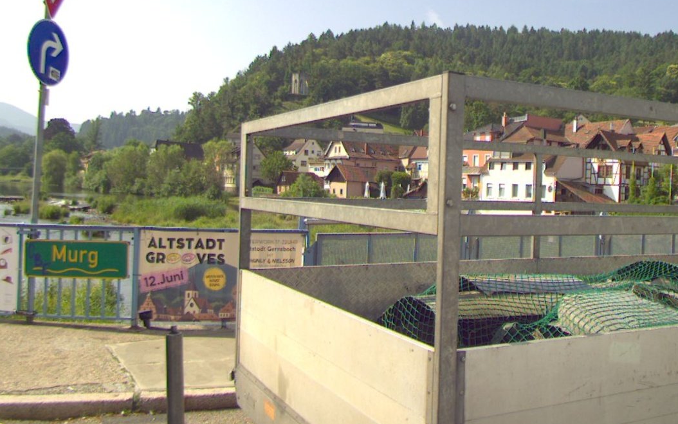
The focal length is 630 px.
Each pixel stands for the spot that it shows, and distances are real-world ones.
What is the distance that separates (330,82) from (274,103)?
0.54 metres

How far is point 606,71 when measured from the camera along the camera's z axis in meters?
1.98

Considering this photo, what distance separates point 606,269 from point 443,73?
2623 mm

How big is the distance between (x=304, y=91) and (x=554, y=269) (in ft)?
6.66

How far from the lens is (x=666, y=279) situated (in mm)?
3818

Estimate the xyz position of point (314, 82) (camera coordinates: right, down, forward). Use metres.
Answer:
(-0.09, -0.47, 2.34)

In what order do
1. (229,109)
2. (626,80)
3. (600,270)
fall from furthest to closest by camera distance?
(600,270), (229,109), (626,80)

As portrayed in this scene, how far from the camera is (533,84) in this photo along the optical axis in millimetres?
1928

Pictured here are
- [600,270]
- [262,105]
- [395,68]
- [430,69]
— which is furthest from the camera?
[600,270]

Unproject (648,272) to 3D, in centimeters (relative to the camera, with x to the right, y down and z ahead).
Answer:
(187, 35, 378)

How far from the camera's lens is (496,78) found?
184cm

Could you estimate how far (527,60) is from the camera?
187cm

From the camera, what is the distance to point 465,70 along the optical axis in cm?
172

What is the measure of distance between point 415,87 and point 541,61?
416 mm

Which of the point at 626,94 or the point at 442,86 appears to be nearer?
the point at 442,86

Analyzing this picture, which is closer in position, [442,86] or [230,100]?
[442,86]

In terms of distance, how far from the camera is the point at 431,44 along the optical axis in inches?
68.4

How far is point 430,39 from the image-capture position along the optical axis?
5.36ft

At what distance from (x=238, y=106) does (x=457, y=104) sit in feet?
5.77

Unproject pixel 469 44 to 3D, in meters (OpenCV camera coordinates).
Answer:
(0.34, -0.43, 1.65)

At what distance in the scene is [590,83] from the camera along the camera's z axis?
201cm

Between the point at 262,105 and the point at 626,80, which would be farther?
the point at 262,105

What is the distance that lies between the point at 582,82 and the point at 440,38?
2.06ft
